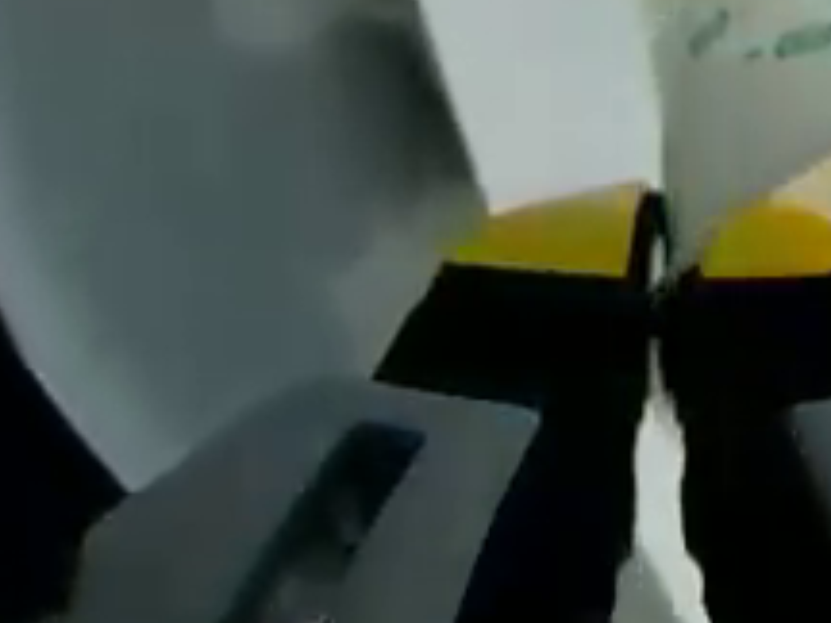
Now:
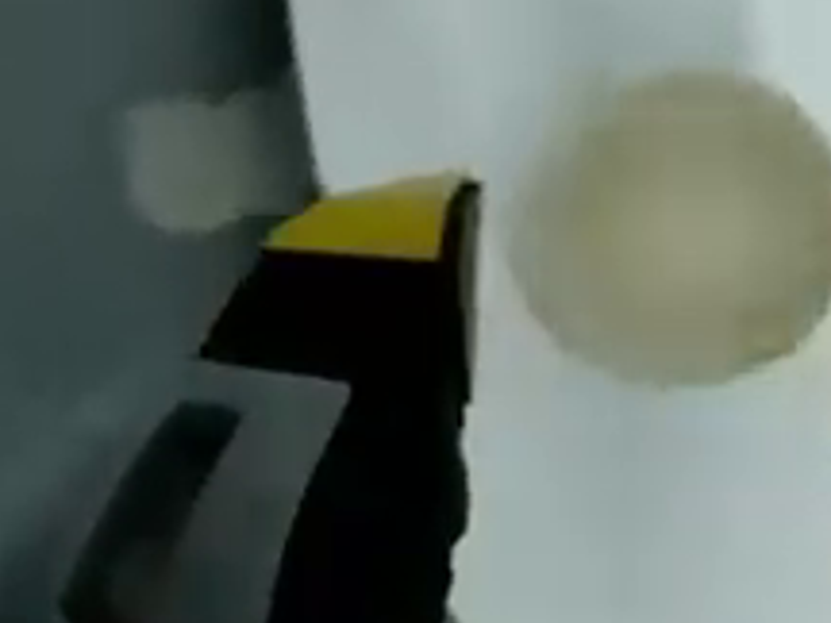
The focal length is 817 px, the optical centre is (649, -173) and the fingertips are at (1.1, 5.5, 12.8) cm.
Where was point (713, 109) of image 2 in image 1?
out of view
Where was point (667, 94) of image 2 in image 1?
out of view
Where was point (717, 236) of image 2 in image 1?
[830, 42]
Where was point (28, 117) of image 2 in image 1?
out of view
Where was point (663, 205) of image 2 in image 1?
[779, 15]
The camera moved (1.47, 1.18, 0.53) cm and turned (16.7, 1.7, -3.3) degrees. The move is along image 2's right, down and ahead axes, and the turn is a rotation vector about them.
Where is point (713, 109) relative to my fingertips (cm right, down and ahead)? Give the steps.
Same point in image 1: out of view, so can't triangulate
Depth by eye ≈ 16.5 cm
Right of the camera ≈ 1.3 cm
Down from the camera ≈ 6.0 cm
From the fingertips = (right, down, depth) - fingertips = (1.3, 6.0, 16.5) - (1.1, 5.5, 12.8) = (0.2, 0.5, 3.7) cm
Between the fingers? no
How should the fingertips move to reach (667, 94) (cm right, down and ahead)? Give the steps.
Same point in image 1: out of view, so can't triangulate
Depth by eye ≈ 16.7 cm
Right of the camera ≈ 0.4 cm
Down from the camera ≈ 5.7 cm
From the fingertips = (right, down, depth) - fingertips = (0.4, 5.7, 16.7) - (1.1, 5.5, 12.8) = (-0.7, 0.2, 3.9) cm
Between the fingers? no
